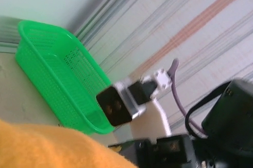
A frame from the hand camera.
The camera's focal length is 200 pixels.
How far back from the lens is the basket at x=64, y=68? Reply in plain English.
71.7 cm, roughly.
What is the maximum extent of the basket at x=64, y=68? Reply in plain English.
I'd put the basket at x=64, y=68 at 37.1 cm.
